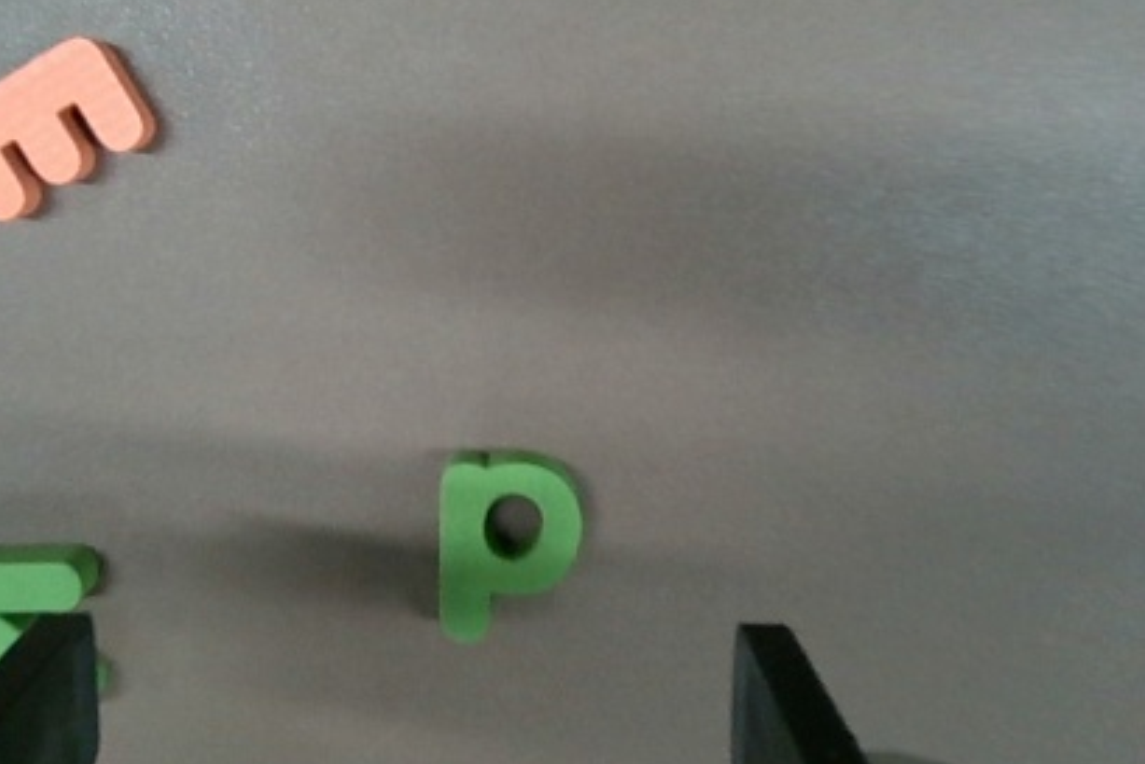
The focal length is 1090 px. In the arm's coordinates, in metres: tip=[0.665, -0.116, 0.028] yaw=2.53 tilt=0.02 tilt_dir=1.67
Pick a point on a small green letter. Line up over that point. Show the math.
Small green letter: at (480, 566)
Going straight down, the gripper lands at: (426, 584)
Error right in the image ~ 0.010 m
Error up in the image ~ 0.006 m
Image right, in the arm's axes = (cos(yaw), sin(yaw)) = (cos(2.53), sin(2.53)) = (-0.819, 0.574)
Image up, in the arm's axes = (-sin(yaw), cos(yaw)) = (-0.574, -0.819)
Move = error right * image right + error up * image up = 0.010 * (-0.819, 0.574) + 0.006 * (-0.574, -0.819) = (-0.012, 0.001) m
Target = tip + move = (0.665, -0.116) + (-0.012, 0.001) = (0.653, -0.115) m
Distance to move = sqrt((-0.012)**2 + 0.001**2) = 0.012 m
Lined up before the move (within 0.02 m)? 0.012 < 0.02, so yes
